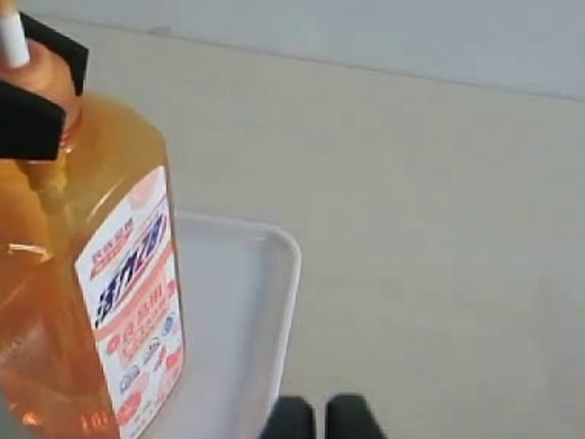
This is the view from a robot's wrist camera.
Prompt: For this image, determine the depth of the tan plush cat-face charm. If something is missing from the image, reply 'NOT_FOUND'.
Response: NOT_FOUND

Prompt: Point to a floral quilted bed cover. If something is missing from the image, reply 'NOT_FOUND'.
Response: NOT_FOUND

Prompt: For this image, determine the depth of the bottle. If something is missing from the image, reply 'NOT_FOUND'.
Response: The camera is 284 millimeters from the bottle.

